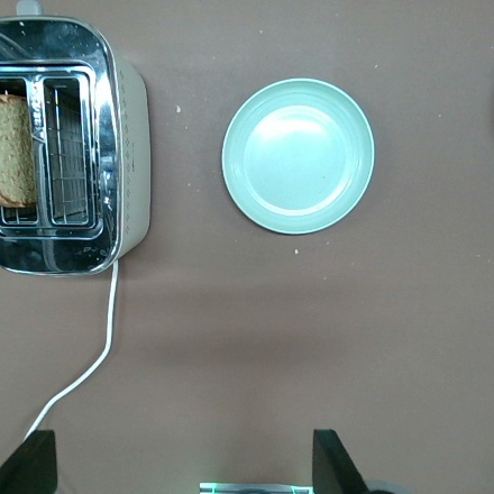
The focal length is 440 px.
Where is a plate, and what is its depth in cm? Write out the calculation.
Pixel: (298, 148)
Edge pixels: (298, 79), (298, 234)
Size in pixels = 234 - 79 = 155 px
Actual size ≈ 19.9 cm
Distance from the camera = focal length × actual size / size in pixels = 440 × 19.9 / 155 = 56.5 cm
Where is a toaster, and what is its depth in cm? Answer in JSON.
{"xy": [83, 92], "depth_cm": 41.1}
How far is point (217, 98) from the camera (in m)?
0.579
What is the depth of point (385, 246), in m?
0.615
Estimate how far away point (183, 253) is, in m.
0.628
